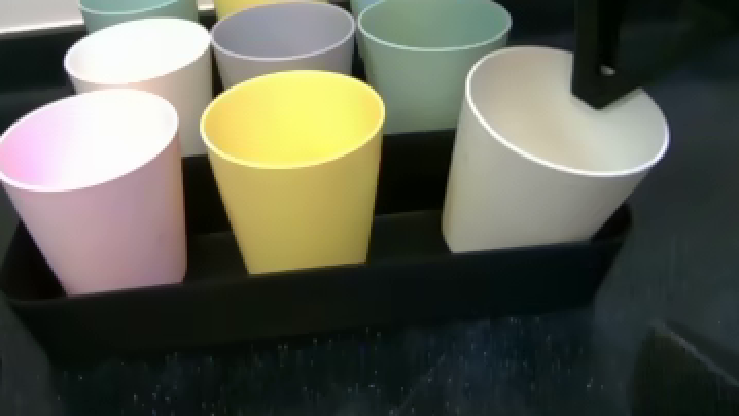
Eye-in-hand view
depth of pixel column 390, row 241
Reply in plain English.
From the lens, pixel column 390, row 241 is about 0.336 m away.
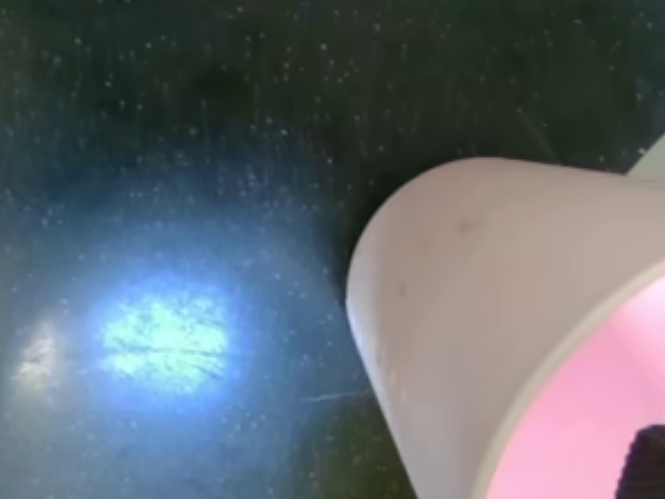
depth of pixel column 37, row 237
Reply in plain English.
From the lens, pixel column 37, row 237 is about 0.141 m away.
